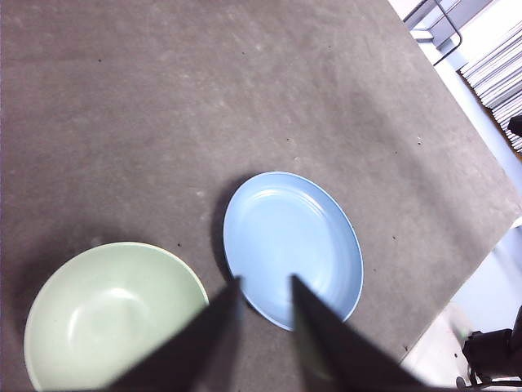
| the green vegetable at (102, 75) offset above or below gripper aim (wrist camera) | not found |
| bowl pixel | (114, 314) |
